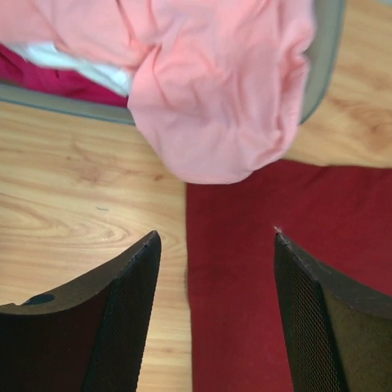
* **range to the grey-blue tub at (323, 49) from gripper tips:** 23.2 centimetres
